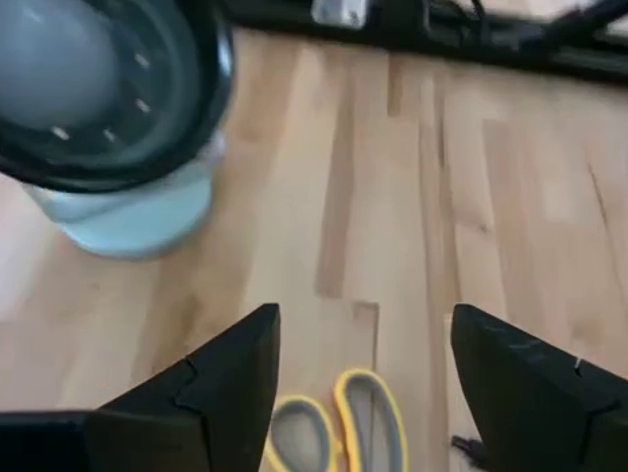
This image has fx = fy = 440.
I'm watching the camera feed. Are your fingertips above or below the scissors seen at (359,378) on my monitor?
above

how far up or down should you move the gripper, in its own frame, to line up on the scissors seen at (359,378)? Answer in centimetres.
down 10.2

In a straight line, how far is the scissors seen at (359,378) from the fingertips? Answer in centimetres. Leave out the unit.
15.4

